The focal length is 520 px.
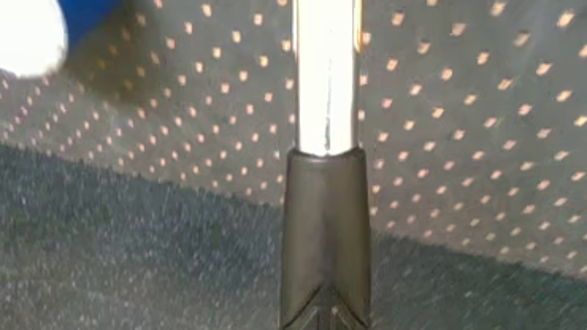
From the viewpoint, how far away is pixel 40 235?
0.388 m

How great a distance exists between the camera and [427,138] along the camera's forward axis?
0.890 feet

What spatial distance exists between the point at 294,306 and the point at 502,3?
0.164m

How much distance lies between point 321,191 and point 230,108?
23.2cm

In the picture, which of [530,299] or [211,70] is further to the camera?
[530,299]

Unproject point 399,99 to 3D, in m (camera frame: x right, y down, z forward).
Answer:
(0.052, -0.032, 0.256)

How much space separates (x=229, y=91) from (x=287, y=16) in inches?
2.74

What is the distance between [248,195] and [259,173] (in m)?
0.034

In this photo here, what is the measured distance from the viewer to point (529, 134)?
244 millimetres

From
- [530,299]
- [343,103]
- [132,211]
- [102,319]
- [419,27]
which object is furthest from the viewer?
[132,211]

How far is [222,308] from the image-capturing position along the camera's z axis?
1.126ft

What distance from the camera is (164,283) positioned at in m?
0.357

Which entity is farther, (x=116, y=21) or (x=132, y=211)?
(x=132, y=211)

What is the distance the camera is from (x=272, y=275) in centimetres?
35.2

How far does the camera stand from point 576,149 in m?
0.242

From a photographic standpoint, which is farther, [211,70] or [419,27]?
[211,70]

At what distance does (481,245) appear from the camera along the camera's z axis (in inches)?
13.17

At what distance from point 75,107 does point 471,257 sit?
0.941ft

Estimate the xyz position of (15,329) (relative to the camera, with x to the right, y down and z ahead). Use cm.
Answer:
(-18.6, 11.0, 35.1)

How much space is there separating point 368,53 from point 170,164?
19.4 centimetres

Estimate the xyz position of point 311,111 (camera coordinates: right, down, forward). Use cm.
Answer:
(0.3, -0.8, 8.0)

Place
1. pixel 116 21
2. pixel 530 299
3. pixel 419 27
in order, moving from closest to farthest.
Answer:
pixel 419 27 < pixel 116 21 < pixel 530 299

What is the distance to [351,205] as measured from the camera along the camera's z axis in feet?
0.266
